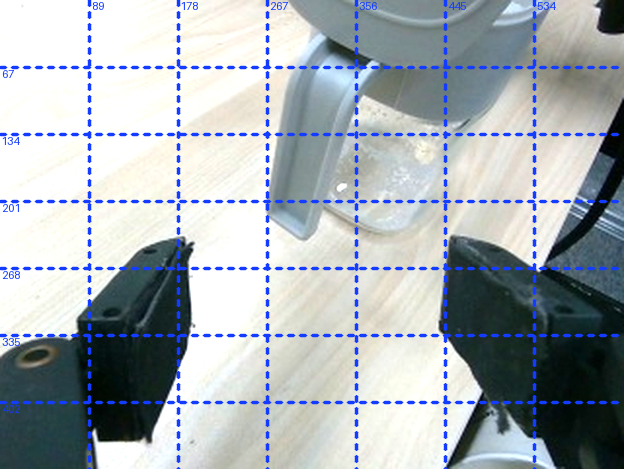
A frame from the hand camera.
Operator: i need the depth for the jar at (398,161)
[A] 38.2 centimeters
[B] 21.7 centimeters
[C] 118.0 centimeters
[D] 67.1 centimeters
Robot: [B] 21.7 centimeters
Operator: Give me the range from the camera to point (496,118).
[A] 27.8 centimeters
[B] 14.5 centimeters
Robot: [A] 27.8 centimeters
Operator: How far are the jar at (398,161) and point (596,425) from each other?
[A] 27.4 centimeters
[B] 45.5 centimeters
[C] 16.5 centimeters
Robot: [C] 16.5 centimeters
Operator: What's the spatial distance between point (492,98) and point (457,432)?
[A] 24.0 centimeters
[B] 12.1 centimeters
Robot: [B] 12.1 centimeters
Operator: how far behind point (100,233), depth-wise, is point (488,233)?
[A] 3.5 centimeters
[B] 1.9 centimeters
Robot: [A] 3.5 centimeters
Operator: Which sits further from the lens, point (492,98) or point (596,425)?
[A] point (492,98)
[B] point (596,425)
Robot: [A] point (492,98)
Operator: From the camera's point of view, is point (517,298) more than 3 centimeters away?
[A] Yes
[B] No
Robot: [A] Yes
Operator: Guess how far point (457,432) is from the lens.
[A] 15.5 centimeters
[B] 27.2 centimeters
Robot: [A] 15.5 centimeters
